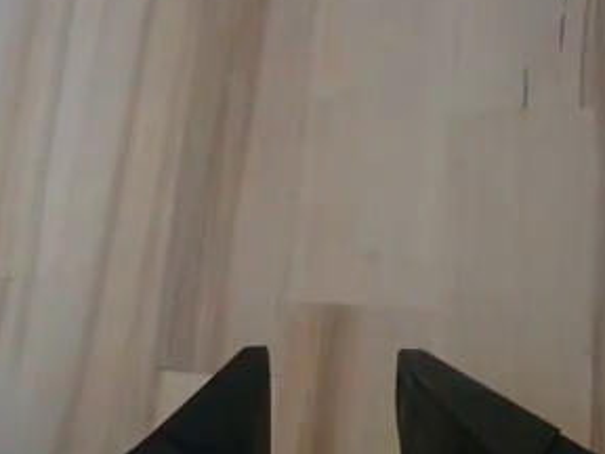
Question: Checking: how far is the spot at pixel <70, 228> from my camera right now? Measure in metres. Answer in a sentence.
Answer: The distance between the lens and the spot at pixel <70, 228> is 0.256m.

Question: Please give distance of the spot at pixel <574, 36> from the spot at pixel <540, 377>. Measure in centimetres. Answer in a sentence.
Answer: The vector from the spot at pixel <574, 36> to the spot at pixel <540, 377> has a length of 10.8cm.

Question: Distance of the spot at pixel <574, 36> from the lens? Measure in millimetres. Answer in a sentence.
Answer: In camera coordinates, the spot at pixel <574, 36> has a depth of 221mm.

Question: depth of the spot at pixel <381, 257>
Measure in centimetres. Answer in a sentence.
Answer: Relative to the camera, the spot at pixel <381, 257> sits at a depth of 21.8cm.

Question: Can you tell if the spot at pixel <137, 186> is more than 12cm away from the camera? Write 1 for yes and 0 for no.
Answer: 1

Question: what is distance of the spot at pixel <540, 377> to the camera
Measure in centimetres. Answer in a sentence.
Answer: The spot at pixel <540, 377> lies at roughly 19.5cm from the camera.

